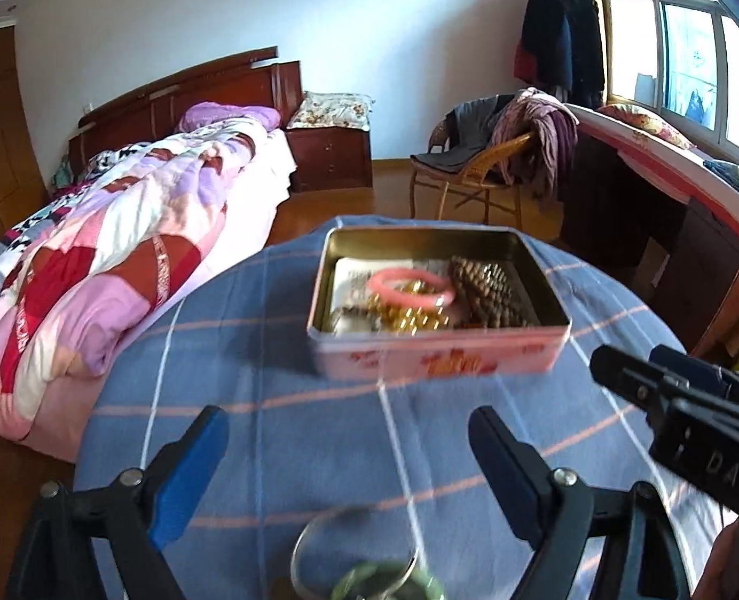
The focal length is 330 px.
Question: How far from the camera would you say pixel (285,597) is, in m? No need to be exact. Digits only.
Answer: 0.12

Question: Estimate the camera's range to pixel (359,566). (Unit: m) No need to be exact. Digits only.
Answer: 0.13

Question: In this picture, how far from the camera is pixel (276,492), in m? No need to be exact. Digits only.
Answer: 0.17

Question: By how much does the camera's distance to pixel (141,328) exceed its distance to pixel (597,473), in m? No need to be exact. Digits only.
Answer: 0.31

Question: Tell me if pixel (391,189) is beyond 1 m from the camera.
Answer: yes

